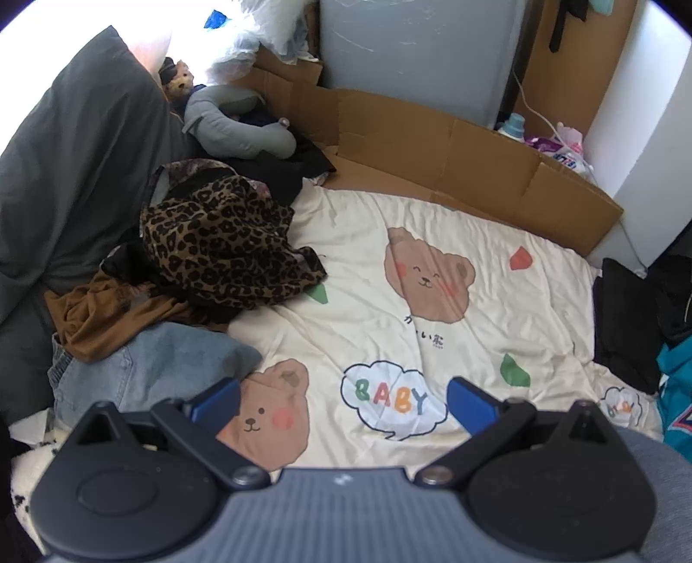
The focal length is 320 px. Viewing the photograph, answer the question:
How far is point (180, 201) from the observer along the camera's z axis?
0.492 meters

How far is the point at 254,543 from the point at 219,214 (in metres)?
0.454

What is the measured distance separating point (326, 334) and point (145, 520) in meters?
0.518

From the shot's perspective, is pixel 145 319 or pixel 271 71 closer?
pixel 145 319

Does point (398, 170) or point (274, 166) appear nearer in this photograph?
point (274, 166)

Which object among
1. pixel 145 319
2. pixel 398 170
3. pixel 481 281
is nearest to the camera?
pixel 145 319

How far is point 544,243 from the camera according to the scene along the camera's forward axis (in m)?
0.658

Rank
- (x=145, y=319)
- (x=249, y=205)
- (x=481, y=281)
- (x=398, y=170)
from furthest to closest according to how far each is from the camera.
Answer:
(x=398, y=170) > (x=481, y=281) > (x=249, y=205) > (x=145, y=319)

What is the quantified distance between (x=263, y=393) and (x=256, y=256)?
0.230 meters

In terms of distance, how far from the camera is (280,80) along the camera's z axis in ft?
2.138

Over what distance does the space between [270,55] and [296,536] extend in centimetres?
85.1

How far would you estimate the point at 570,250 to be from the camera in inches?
24.99

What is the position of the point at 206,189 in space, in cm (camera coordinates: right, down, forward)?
(-24.4, -19.6, 50.0)

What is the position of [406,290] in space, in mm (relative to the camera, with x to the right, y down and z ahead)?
(122, -16, 597)

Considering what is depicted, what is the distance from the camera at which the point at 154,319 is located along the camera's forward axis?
433 millimetres

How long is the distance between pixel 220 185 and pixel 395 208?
394mm

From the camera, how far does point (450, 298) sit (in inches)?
23.20

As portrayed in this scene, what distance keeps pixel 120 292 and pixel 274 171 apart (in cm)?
39.9

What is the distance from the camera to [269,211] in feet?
1.838

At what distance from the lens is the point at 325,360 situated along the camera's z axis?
1.724 feet

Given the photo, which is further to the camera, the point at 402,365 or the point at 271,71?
the point at 271,71

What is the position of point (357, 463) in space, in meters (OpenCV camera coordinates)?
(0.021, 0.251, 0.434)

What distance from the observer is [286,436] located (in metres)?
0.462
